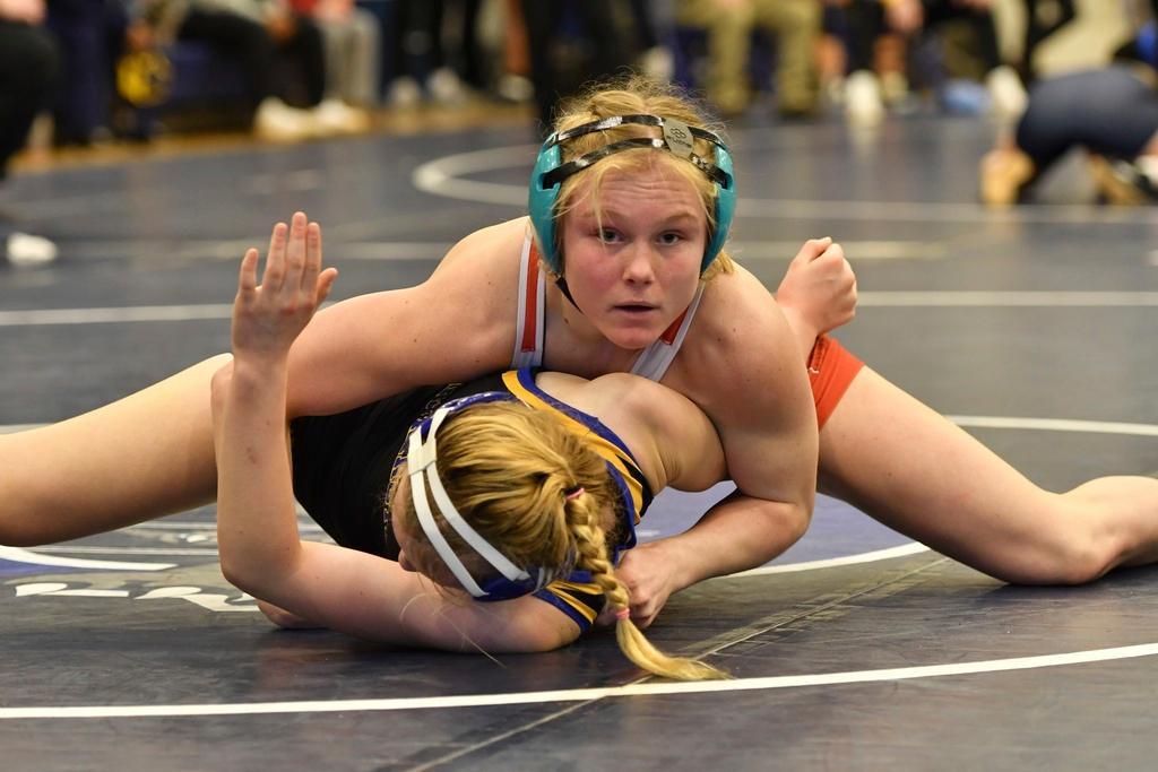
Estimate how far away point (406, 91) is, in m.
17.47
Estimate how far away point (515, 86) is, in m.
18.61
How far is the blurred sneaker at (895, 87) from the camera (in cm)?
1923.4
